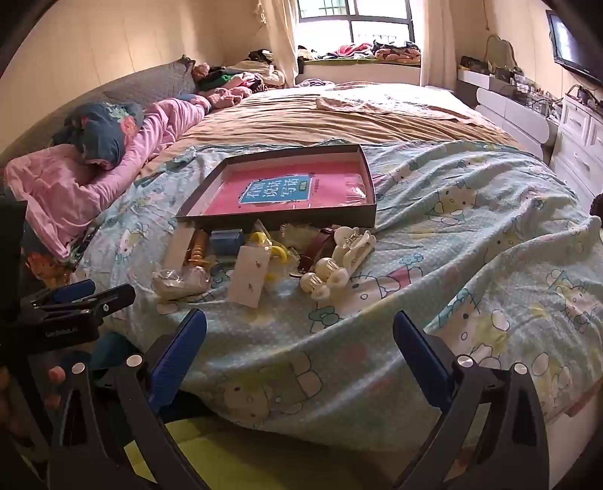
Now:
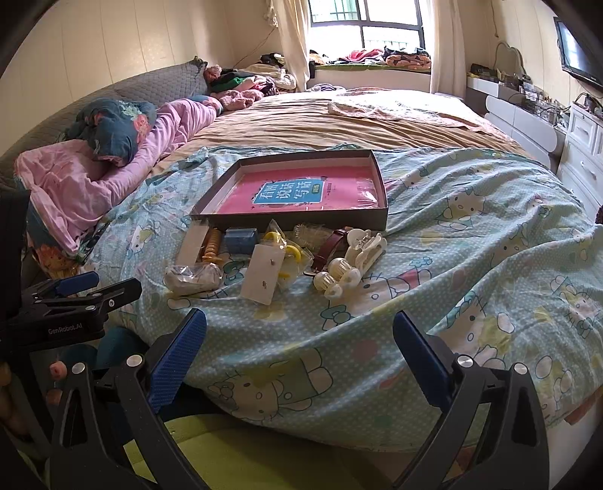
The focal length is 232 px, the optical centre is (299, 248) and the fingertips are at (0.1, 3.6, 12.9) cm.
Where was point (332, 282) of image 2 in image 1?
[319, 283]
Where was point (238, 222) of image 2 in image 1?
[225, 223]
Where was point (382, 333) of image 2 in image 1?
[372, 334]
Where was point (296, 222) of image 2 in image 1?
[283, 221]
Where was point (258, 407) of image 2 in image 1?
[249, 411]
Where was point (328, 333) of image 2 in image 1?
[316, 336]
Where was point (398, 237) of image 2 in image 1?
[388, 233]
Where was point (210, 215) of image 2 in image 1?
[196, 216]
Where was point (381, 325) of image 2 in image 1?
[371, 327]
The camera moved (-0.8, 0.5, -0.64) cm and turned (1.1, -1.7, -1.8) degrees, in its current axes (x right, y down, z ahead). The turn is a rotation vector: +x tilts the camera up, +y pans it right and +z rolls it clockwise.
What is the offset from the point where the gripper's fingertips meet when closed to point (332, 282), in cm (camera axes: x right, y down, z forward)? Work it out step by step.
In image 1: (319, 283)
Lens distortion: small
Corrected for the turn = (319, 283) rotated by (-1.1, 1.7, 1.8) degrees = (325, 288)
Shift in x = 325 - 332 = -7 px, too small to triangulate
Depth ~ 22.6 cm
Right of the camera = (x - centre x) * depth / focal length = (332 - 299) * 22.6 / 232 = 3.2 cm
Down from the camera = (y - centre y) * depth / focal length = (282 - 248) * 22.6 / 232 = 3.3 cm
Offset = (right, down, depth) - fingertips = (3.2, 3.3, 22.6) - (0.1, 3.6, 12.9) = (3.1, -0.3, 9.7) cm
Between the fingers? no
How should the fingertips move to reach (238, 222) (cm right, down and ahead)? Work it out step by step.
In image 1: (225, 223)
Lens distortion: small
Corrected for the turn = (225, 223) rotated by (-1.1, 1.7, 1.8) degrees = (233, 226)
Shift in x = 233 - 238 = -5 px, too small to triangulate
Depth ~ 32.9 cm
Right of the camera ~ -8.9 cm
Down from the camera ~ -3.7 cm
Offset = (right, down, depth) - fingertips = (-8.9, -3.7, 32.9) - (0.1, 3.6, 12.9) = (-9.0, -7.3, 20.0) cm
Between the fingers? no
